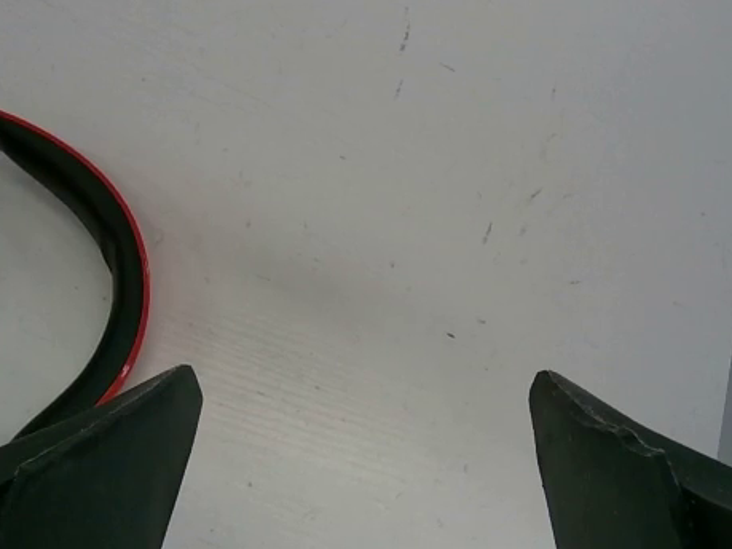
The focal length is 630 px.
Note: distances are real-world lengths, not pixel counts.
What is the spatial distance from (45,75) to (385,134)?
0.185m

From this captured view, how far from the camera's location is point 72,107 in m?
0.336

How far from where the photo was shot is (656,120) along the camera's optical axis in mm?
439

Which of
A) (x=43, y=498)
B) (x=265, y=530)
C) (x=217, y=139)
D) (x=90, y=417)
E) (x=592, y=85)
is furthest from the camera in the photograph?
(x=592, y=85)

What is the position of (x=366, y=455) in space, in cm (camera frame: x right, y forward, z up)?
(0.0, 32.3, -9.5)

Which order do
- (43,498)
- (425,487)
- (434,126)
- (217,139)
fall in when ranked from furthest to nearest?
(434,126), (217,139), (425,487), (43,498)

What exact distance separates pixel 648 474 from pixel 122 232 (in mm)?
259

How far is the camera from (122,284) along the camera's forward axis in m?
0.290

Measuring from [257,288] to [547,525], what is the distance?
20.7cm

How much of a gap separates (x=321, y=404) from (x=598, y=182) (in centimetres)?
23.5

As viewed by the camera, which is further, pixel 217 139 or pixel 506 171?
pixel 506 171

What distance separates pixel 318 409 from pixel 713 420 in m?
0.256

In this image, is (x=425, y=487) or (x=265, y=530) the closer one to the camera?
(x=265, y=530)

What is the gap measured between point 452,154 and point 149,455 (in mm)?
303

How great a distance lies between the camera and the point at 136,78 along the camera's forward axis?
0.349 m

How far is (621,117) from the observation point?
0.432m

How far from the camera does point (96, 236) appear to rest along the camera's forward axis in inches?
12.08

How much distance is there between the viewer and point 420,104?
392 mm

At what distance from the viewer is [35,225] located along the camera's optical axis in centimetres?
31.5

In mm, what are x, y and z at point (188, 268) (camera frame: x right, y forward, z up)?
(-91, 328, 3)

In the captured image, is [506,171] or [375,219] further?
[506,171]

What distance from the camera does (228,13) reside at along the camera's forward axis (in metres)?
0.375

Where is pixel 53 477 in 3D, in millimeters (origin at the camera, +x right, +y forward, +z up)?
(-43, 86, -28)
